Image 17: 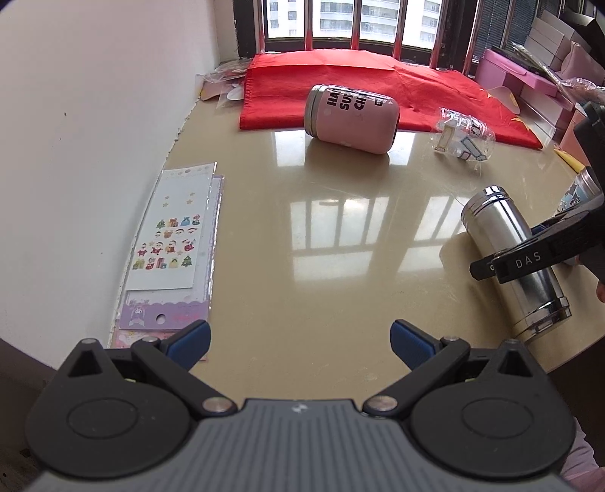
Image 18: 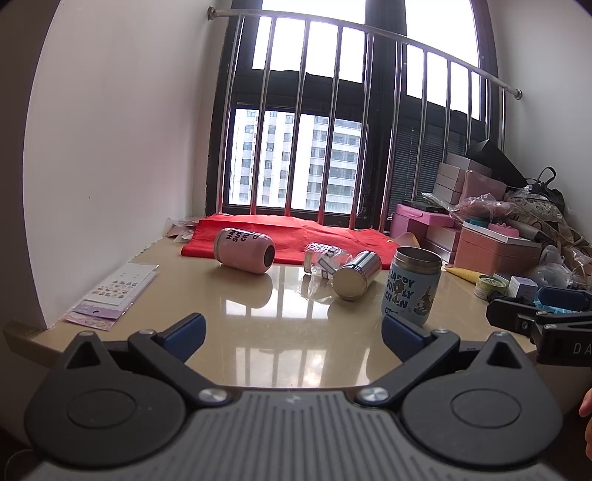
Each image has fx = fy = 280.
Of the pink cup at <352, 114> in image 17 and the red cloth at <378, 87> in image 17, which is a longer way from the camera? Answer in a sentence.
Between the pink cup at <352, 114> in image 17 and the red cloth at <378, 87> in image 17, the object deeper in the scene is the red cloth.

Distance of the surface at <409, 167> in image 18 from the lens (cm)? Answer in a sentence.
Measured from the camera, the surface at <409, 167> in image 18 is 109.7cm away.

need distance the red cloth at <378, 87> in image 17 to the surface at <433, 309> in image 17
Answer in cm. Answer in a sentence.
The vector from the red cloth at <378, 87> in image 17 to the surface at <433, 309> in image 17 has a length of 44.5cm.

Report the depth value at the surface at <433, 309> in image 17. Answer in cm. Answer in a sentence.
The camera sees the surface at <433, 309> in image 17 at a depth of 22.9cm.

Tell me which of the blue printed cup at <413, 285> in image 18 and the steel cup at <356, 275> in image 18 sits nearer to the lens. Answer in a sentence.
In the depth comparison of the blue printed cup at <413, 285> in image 18 and the steel cup at <356, 275> in image 18, the closer one is the blue printed cup.

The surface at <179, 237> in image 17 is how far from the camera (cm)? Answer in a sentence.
Relative to the camera, the surface at <179, 237> in image 17 sits at a depth of 27.3cm.

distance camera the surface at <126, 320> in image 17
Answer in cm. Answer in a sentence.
From the lens, the surface at <126, 320> in image 17 is about 21.7cm away.

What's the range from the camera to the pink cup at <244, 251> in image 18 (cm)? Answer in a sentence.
Seen from the camera, the pink cup at <244, 251> in image 18 lies at a depth of 54.5cm.

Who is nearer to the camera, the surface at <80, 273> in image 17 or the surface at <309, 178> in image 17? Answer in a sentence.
Of the surface at <80, 273> in image 17 and the surface at <309, 178> in image 17, the one in front from the camera's view is the surface at <80, 273> in image 17.

